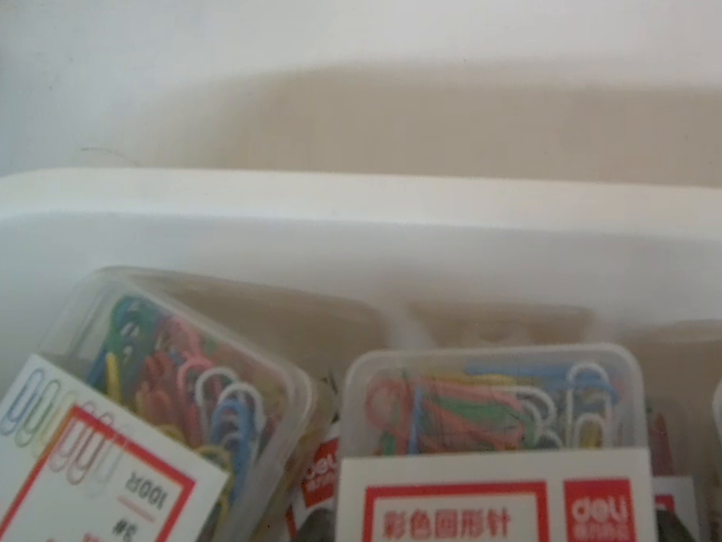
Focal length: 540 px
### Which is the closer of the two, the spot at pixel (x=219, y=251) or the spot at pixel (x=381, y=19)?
Weighing the spot at pixel (x=219, y=251) against the spot at pixel (x=381, y=19) for camera distance, the nearer is the spot at pixel (x=219, y=251).

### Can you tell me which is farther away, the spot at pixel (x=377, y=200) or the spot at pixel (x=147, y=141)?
Checking the spot at pixel (x=377, y=200) against the spot at pixel (x=147, y=141), the farther from the camera turns out to be the spot at pixel (x=147, y=141).

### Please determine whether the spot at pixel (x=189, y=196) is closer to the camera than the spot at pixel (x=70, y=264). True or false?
true

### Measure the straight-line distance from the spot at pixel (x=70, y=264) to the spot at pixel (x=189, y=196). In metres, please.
distance from the spot at pixel (x=70, y=264) to the spot at pixel (x=189, y=196) is roughly 0.035 meters

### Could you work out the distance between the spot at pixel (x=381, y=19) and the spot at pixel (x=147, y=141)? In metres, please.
Going straight from the spot at pixel (x=381, y=19) to the spot at pixel (x=147, y=141) covers 0.086 meters.

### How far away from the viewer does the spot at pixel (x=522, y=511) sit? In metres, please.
The spot at pixel (x=522, y=511) appears at a camera distance of 0.078 meters.

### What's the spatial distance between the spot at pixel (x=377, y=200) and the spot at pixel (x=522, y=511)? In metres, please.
The distance from the spot at pixel (x=377, y=200) to the spot at pixel (x=522, y=511) is 0.049 meters.

